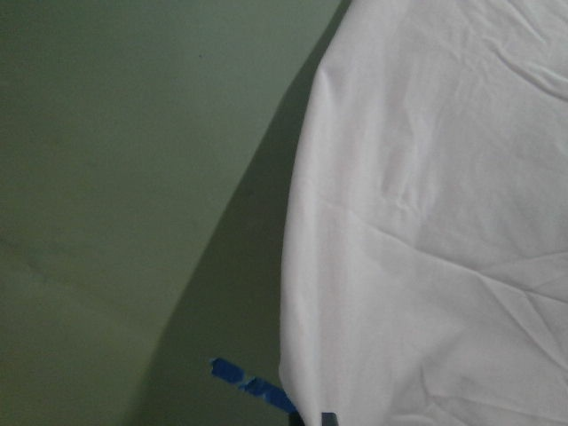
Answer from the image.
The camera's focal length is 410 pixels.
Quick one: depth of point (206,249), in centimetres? 22.8 cm
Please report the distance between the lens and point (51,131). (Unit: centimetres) 22.1 cm
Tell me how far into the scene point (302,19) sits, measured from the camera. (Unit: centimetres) 23.4 cm
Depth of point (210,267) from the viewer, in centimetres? 22.8 cm
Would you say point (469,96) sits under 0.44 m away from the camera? yes
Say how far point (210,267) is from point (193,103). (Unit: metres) 0.091 m
